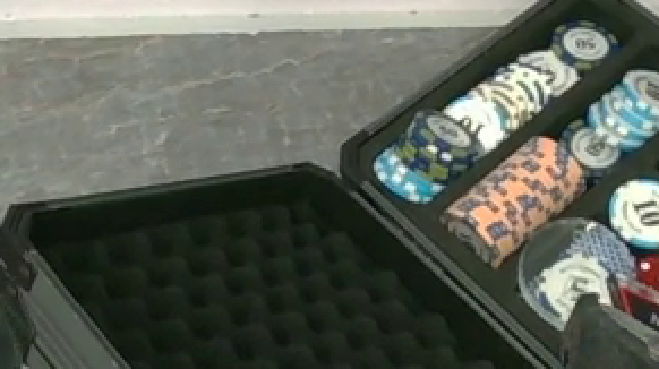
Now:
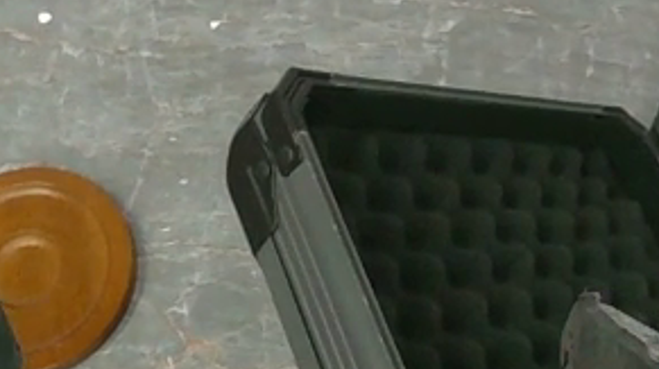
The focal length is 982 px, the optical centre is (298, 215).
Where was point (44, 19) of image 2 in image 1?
out of view
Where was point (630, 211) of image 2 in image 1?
[341, 241]
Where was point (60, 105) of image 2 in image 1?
out of view
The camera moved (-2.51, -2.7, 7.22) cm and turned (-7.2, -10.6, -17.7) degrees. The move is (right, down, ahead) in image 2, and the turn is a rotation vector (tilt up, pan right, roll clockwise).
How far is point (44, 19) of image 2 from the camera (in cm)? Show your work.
Match in image 1: out of view, so can't triangulate
Estimated depth ≈ 55.3 cm
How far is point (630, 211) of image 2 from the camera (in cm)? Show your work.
Match in image 1: (341, 241)
Lens distortion: small
Corrected for the turn = (341, 241) rotated by (7.2, 10.6, 17.7) degrees = (533, 159)
Parallax in x = 533 - 630 = -97 px
Pixels from centre = 533 - 298 = 235 px
Depth = (focal length · move right - pixels from centre · move ahead) / parallax = (982 · (-2.51) - 235 · 7.22) / (-97) = (-2464.82 - 1696.7) / (-97) = -4161.52 / (-97) = 42.9 cm
